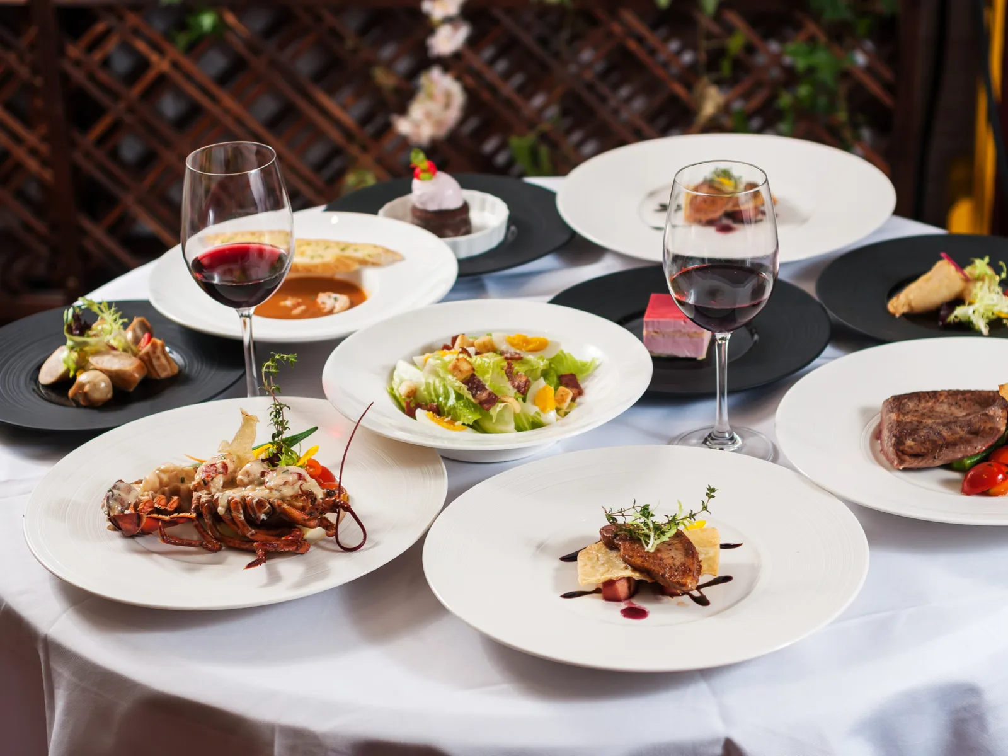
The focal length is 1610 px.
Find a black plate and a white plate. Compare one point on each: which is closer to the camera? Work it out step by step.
Black plate: pixel (746, 348), depth: about 136.1 cm
White plate: pixel (675, 633), depth: about 101.7 cm
Comparison: 101.7 < 136.1
Closer: white plate
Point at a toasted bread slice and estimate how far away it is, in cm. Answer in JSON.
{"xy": [315, 251], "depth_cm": 155.5}
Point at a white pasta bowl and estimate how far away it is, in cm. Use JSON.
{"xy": [473, 317], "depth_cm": 138.1}
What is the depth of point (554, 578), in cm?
108.0
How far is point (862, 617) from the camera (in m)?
1.061
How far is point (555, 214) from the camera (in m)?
1.678
